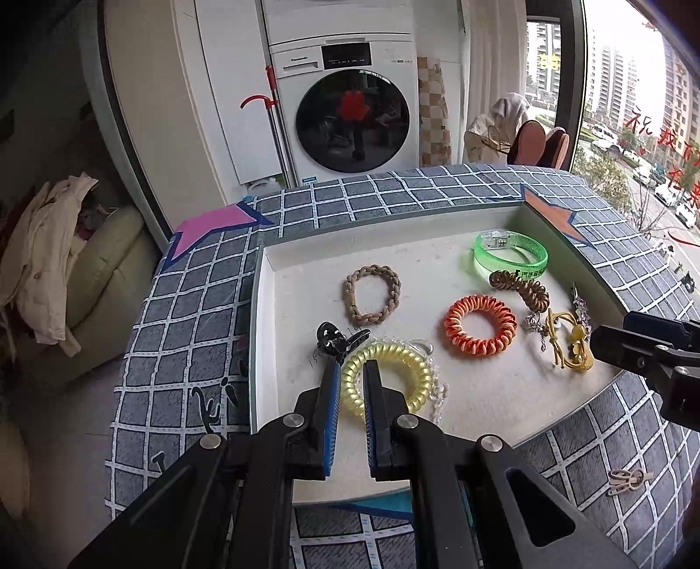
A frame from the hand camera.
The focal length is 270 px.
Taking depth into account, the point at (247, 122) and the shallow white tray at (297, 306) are 1.083 metres apart.
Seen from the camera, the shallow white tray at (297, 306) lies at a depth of 0.223 metres.
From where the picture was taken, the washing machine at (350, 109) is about 0.928 metres away.
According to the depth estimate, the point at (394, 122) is 1.003 metres from the camera.
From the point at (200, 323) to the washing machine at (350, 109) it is 1.084 metres.
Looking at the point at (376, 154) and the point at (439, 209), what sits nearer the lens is the point at (439, 209).
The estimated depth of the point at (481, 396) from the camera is 0.154 metres.
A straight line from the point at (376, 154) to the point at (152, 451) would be 1.268 metres long.
